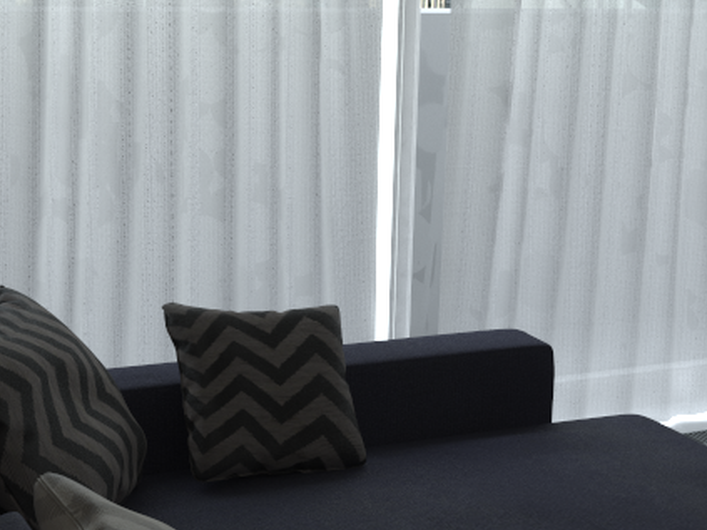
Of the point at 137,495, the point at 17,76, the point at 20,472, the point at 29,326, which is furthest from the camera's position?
the point at 17,76

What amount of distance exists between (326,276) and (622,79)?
1074 mm

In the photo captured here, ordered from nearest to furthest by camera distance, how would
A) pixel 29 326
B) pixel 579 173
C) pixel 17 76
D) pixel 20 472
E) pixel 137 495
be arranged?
pixel 20 472, pixel 29 326, pixel 137 495, pixel 17 76, pixel 579 173

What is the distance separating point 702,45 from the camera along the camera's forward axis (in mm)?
4393

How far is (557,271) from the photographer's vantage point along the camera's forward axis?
4.29 meters

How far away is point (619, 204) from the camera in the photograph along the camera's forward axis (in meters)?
4.40

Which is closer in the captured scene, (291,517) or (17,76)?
(291,517)

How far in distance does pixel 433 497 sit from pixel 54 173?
1.34 m

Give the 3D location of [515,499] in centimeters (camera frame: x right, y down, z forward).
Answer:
(34, 49, 306)

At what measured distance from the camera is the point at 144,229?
12.6 ft

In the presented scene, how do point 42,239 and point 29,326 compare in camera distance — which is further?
point 42,239

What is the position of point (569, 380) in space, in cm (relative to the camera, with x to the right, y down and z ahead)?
(65, 35, 443)

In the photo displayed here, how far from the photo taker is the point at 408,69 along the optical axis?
13.5ft

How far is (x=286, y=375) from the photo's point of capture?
320cm

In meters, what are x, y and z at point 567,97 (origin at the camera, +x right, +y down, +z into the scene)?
(0.61, -0.47, 4.19)

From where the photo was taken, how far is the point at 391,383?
3.46 m

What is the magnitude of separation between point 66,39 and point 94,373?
41.6 inches

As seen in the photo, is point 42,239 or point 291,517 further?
point 42,239

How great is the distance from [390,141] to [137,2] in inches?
34.5

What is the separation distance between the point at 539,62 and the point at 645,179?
511mm

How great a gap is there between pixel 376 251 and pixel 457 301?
0.27 m

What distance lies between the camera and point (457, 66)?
4.04 m

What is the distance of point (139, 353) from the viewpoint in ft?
12.8
